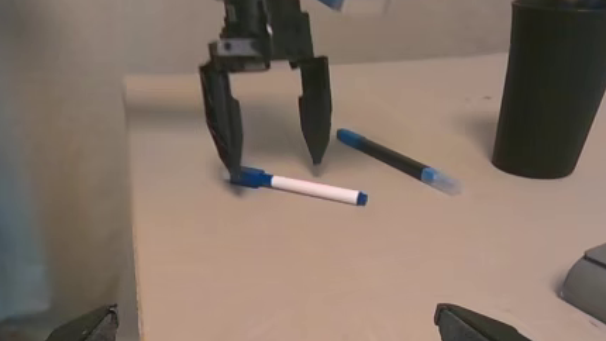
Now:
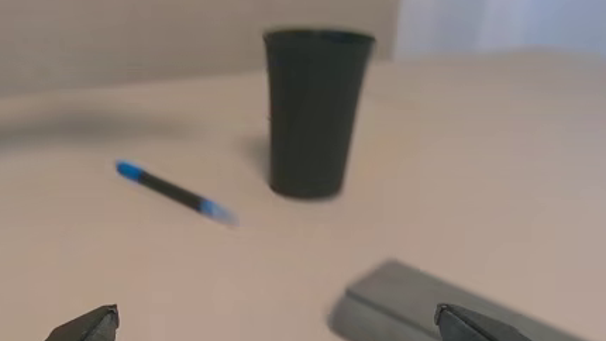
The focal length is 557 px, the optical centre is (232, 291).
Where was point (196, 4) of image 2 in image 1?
out of view
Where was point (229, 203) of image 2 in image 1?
[451, 173]
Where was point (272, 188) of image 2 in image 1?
[496, 165]
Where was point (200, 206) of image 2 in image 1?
[422, 173]
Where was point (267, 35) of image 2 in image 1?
[516, 2]
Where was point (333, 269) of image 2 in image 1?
[562, 243]
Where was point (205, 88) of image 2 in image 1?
[424, 70]
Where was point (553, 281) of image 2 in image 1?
out of view
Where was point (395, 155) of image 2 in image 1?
out of view
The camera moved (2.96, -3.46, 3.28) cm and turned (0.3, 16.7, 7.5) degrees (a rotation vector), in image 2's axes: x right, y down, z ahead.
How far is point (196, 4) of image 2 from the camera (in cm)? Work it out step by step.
Same point in image 1: out of view, so can't triangulate
Estimated depth: about 102.1 cm
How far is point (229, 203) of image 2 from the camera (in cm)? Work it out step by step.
Same point in image 1: (451, 173)
Lens distortion: small
Corrected for the turn = (451, 173) rotated by (-0.3, -16.7, -7.5) degrees = (263, 168)
Disparity in y = 168 - 203 = -35 px
Pixels from centre = 168 - 291 = -123 px
Depth = (focal length * move down - pixels from centre * move ahead) / disparity = (557 * (-3.46) - (-123) * 3.28) / (-35) = (-1927.22 - (-403.44)) / (-35) = -1523.78 / (-35) = 43.5 cm
